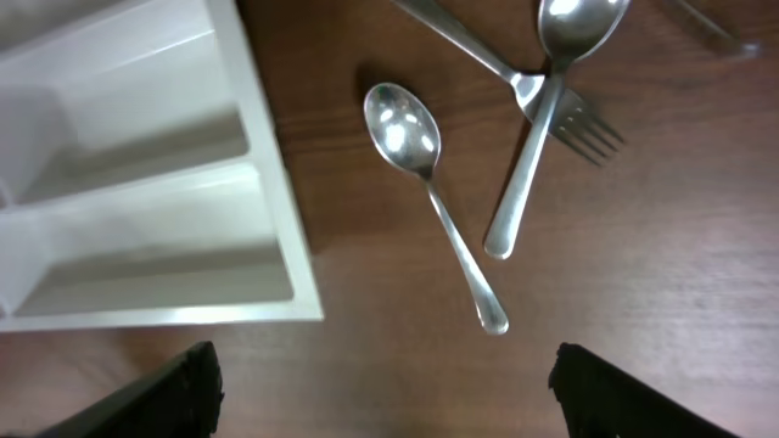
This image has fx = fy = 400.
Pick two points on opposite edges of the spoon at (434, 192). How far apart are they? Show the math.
True size ≈ 19.9 cm
Endpoints: (380, 84), (504, 332)
Size in pixels = √((504 - 380)² + (332 - 84)²) = 277 px
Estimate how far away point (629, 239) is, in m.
0.25
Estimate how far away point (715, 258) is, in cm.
24.0
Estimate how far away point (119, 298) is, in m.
0.35
